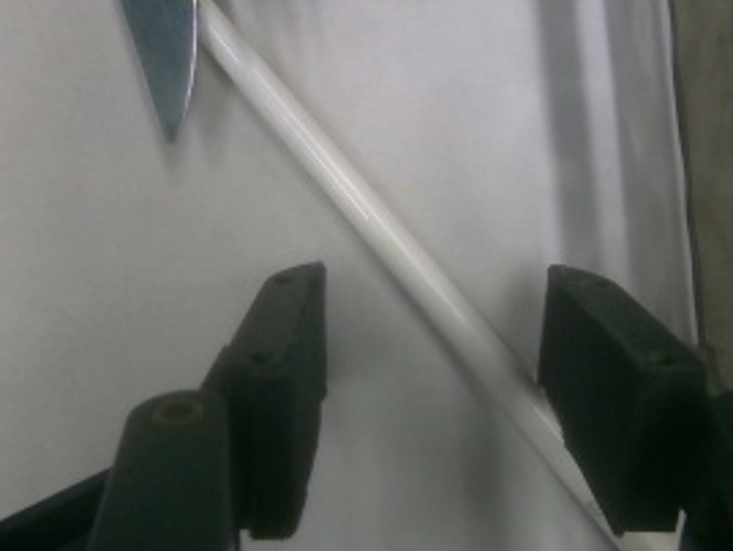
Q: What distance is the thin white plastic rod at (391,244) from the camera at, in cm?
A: It's 10.9 centimeters away.
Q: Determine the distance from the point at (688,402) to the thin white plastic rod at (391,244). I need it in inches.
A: ~2.3 inches
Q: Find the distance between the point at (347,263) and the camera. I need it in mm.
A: It's roughly 110 millimeters from the lens.
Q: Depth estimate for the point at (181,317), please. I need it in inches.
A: Roughly 4.3 inches from the viewpoint.
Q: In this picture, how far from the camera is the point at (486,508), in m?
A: 0.113 meters, roughly.
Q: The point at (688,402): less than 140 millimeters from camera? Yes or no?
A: yes
